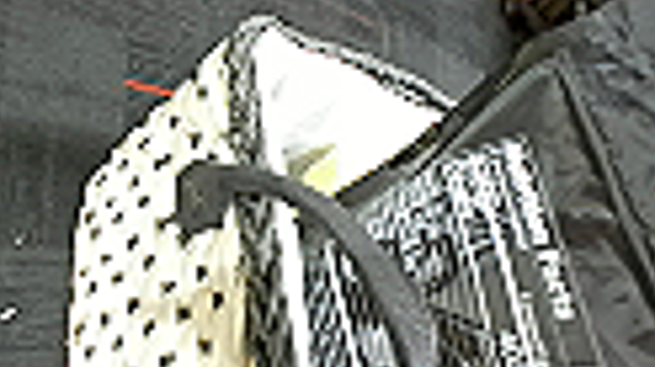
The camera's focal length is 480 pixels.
How far back from the lens is the basket at (157, 311)? Use centimetres. Leave out the unit.
22.1
Find the depth of the surface at (572, 34). Use centimetres. Leave out the unit.
19.6
What's the range from the camera to the surface at (263, 327)? Use centimetres. Leave out the unit.
17.7
